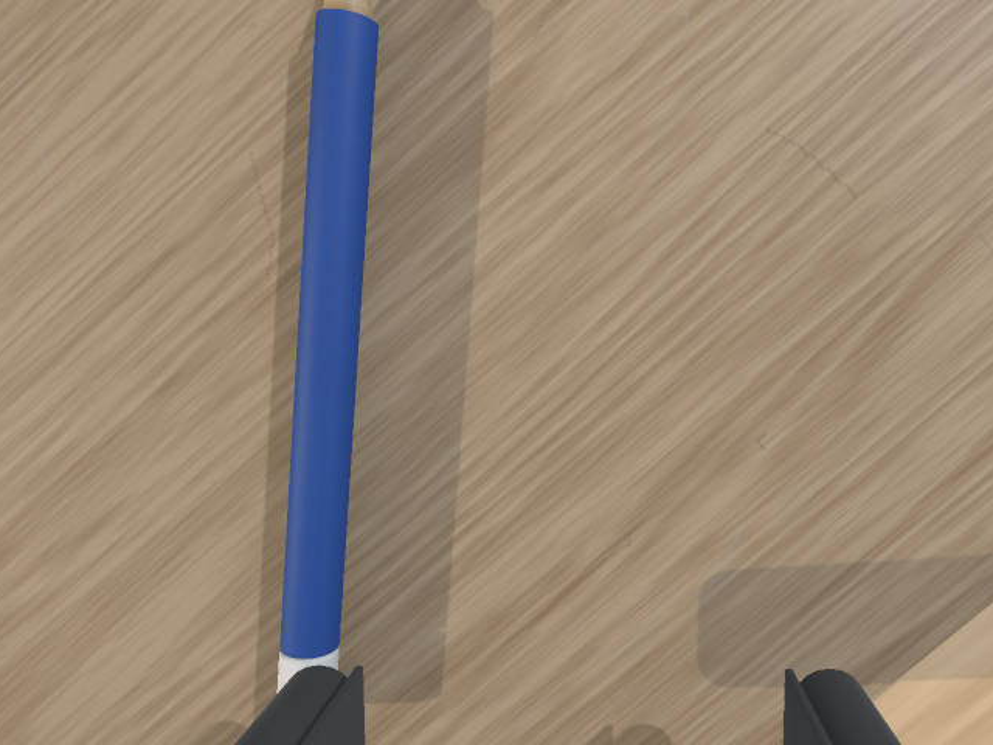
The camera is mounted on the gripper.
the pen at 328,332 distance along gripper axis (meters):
0.02
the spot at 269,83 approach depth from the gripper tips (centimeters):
3
